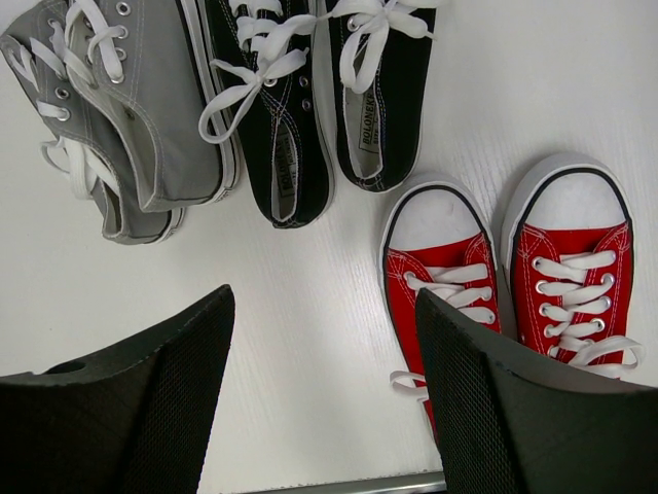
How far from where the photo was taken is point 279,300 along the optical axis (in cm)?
35.8

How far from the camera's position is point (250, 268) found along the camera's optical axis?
0.36m

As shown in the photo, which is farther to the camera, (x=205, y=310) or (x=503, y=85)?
(x=503, y=85)

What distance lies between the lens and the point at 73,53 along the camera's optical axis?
0.871ft

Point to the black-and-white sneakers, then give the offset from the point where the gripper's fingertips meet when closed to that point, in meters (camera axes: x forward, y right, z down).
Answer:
(278, 124), offset (0.126, -0.033, -0.102)

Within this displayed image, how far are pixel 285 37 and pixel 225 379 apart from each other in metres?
0.30

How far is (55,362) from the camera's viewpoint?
1.323 feet

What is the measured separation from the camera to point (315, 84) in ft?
1.04

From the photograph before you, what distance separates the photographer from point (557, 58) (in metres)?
0.29

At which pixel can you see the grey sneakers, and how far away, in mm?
(123, 124), 293 mm

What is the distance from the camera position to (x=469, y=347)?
0.09 meters

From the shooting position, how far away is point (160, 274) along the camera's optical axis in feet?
1.22

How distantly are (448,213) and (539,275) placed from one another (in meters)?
0.07

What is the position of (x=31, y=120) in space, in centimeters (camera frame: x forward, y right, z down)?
(36.5, -27.4, -11.5)

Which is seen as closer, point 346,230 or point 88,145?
point 88,145

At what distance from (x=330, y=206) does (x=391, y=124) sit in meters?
0.09

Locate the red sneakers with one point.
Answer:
(514, 279)

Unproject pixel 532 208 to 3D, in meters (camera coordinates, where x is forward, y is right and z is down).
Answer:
(0.277, 0.140, -0.026)

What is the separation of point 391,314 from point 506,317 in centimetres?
9.0

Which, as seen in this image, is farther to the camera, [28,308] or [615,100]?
[28,308]
